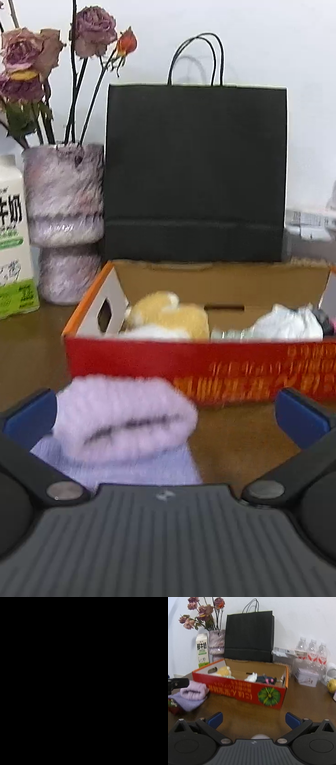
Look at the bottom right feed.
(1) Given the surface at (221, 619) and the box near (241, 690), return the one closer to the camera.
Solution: The box near (241, 690).
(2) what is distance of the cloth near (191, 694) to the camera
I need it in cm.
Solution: Around 25.8 centimeters.
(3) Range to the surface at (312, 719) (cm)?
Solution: Around 20.8 centimeters.
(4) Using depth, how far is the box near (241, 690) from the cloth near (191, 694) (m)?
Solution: Around 0.165 meters.
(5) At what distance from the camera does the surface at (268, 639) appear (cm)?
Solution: Around 40.6 centimeters.
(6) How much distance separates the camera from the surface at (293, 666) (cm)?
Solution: Around 45.7 centimeters.
